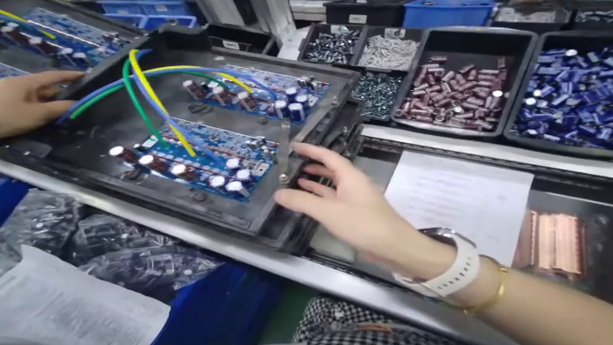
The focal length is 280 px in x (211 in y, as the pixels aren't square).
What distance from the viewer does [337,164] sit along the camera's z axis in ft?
0.758

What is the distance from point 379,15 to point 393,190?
51.1 centimetres

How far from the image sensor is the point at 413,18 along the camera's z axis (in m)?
0.552

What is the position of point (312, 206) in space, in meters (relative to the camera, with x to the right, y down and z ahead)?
(0.005, 0.032, 0.200)

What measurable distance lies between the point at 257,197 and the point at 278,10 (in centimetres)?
61.4

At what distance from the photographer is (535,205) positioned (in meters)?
0.481

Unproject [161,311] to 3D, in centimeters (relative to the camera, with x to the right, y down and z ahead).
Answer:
(-24.9, 32.1, 50.0)

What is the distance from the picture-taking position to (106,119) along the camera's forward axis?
14.48 inches

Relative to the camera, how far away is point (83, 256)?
56.3 cm

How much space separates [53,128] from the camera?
33.6cm

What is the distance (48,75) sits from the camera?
30.9 cm

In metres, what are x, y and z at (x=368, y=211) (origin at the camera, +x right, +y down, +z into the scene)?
(0.043, 0.036, 0.187)

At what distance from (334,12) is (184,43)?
39.2cm

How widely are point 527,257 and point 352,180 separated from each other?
0.397m

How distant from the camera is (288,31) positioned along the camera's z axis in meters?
0.662

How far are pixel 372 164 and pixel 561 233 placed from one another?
35.1cm

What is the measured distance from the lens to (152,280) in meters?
0.524
